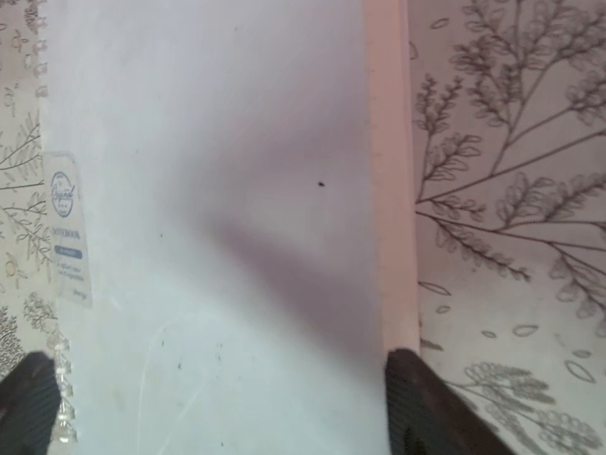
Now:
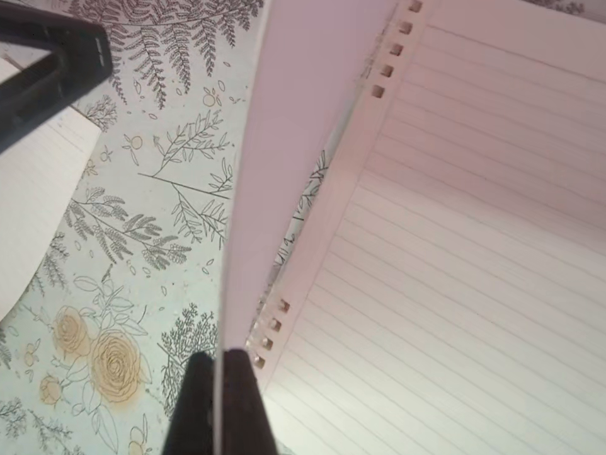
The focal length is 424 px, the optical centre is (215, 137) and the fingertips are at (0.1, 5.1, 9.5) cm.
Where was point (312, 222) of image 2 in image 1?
[37, 184]
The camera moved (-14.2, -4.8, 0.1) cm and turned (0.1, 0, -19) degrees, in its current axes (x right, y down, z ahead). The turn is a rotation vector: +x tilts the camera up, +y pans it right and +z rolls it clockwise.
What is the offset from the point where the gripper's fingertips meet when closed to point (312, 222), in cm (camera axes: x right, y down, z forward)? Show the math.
Match in image 1: (37, 184)
Lens distortion: small
With the camera's turn undone = (37, 184) rotated by (-0.1, 0, 19) degrees = (31, 124)
Shift in x = 31 - 312 = -281 px
Pixels from centre = 31 - 215 = -184 px
Depth = (focal length × move right - pixels from centre × move ahead) / shift = (424 × (-14.2) - (-184) × 0.1) / (-281) = (-6020.8 - (-18.4)) / (-281) = -6002.4 / (-281) = 21.4 cm
Right of the camera ≈ 4.9 cm
Down from the camera ≈ 4.0 cm
Offset = (right, down, depth) - fingertips = (4.9, 4.0, 21.4) - (0.1, 5.1, 9.5) = (4.8, -1.1, 11.9) cm
Between the fingers? no
